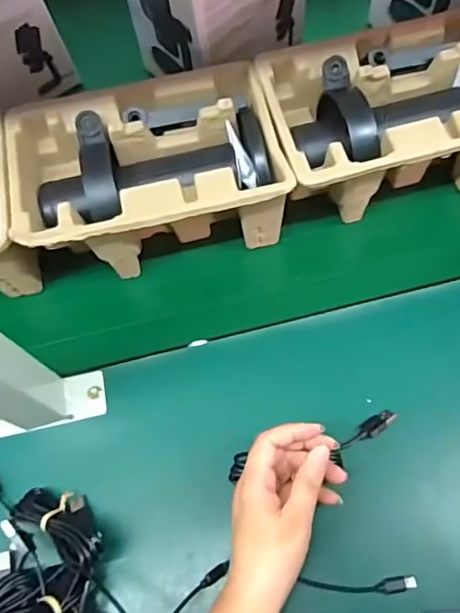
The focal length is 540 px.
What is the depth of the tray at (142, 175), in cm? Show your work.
Endpoints: (10, 230), (293, 171)
Actual size ≈ 26.4 cm
Size in the image = sqrt((293 - 10)^2 + (230 - 171)^2) = 289 px
Distance from the camera = focal length * actual size / size in the image = 540 * 26.4 / 289 = 49.3 cm
